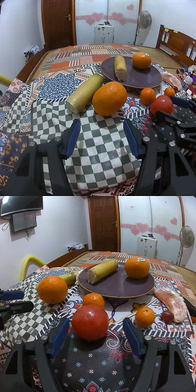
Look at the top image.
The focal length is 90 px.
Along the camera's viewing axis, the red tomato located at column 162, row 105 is 14.0 cm out.
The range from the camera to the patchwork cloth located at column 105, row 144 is 13.6 cm.
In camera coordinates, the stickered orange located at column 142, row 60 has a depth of 25.2 cm.
